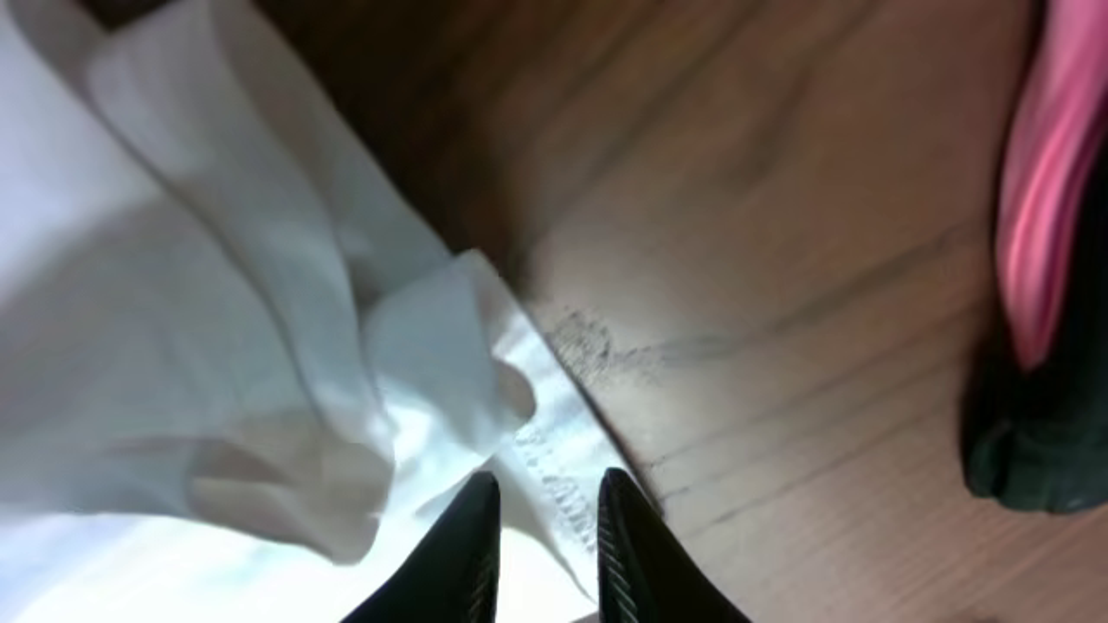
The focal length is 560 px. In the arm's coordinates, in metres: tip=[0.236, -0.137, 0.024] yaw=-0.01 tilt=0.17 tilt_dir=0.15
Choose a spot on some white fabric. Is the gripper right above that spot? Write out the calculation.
White fabric: at (270, 369)
Where the gripper would land: (523, 409)
Error right in the picture ≈ -0.048 m
Error up in the picture ≈ 0.019 m
Picture right, in the arm's axes = (cos(yaw), sin(yaw)) = (cos(-0.01), sin(-0.01)) = (1.000, -0.010)
Picture up, in the arm's axes = (-sin(yaw), cos(yaw)) = (0.010, 1.000)
Move = error right · picture right + error up · picture up = -0.048 · (1.000, -0.010) + 0.019 · (0.010, 1.000) = (-0.048, 0.019) m
Goal = tip + move = (0.236, -0.137) + (-0.048, 0.019) = (0.188, -0.118) m
Distance to move = √((-0.048)² + 0.019²) = 0.052 m
Lined up (within 0.02 m)? 0.052 ≥ 0.02, so no
